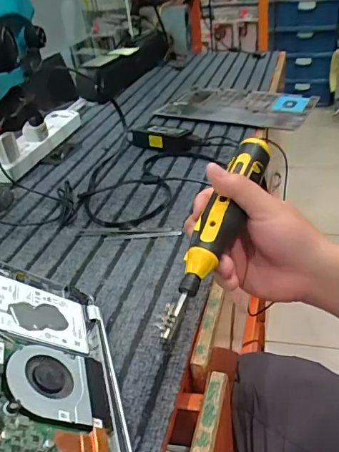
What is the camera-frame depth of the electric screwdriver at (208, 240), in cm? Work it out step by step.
Opposite edges: (268, 140), (161, 338)
Actual span across the view ≈ 19.1 cm
Span in the image = √((268 - 161)² + (338 - 140)²) = 225 px
Focal length ≈ 420 px
Distance from the camera = focal length × actual span / span in the image = 420 × 19.1 / 225 = 35.7 cm
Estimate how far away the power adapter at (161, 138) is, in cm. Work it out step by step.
Opposite edges: (128, 134), (202, 143)
Actual span across the view ≈ 13.5 cm
Span in the image = √((202 - 128)² + (143 - 134)²) = 75 px
Distance from the camera = focal length × actual span / span in the image = 420 × 13.5 / 75 = 75.6 cm
